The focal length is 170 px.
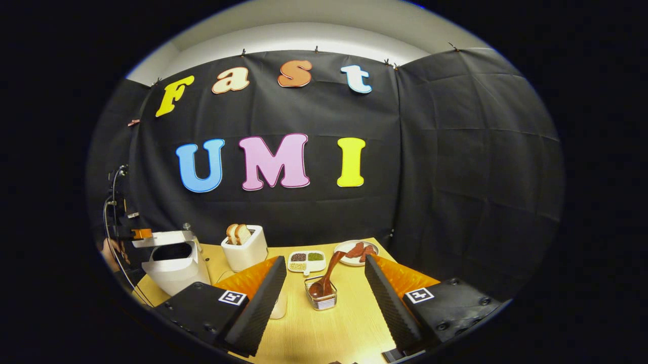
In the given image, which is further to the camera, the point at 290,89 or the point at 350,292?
the point at 290,89

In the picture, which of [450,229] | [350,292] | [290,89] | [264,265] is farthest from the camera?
[290,89]

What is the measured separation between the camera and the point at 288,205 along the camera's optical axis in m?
0.84

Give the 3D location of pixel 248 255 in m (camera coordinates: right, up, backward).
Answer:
(-0.288, -0.295, -0.505)

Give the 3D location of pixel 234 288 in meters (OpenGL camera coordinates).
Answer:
(-0.062, -0.078, -0.074)

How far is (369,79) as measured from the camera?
85.5 centimetres

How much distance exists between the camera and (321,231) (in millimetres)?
913

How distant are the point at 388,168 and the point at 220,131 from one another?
1.01 m

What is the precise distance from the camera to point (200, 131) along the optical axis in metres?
0.64

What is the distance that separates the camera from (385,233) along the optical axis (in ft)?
3.41

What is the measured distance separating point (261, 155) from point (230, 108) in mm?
371

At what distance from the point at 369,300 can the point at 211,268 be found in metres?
0.67

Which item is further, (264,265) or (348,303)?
(348,303)

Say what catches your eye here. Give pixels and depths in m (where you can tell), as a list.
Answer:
- wire chopstick holder (322, 300)
- white toaster (246, 247): 0.499 m
- wooden spoon (329, 273): 0.408 m
- white rice cooker (174, 267)

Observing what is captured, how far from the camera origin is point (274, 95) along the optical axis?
73.1 centimetres

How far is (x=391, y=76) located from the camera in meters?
0.89

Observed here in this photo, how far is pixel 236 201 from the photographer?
2.542 feet

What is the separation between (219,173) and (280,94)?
1.941 feet
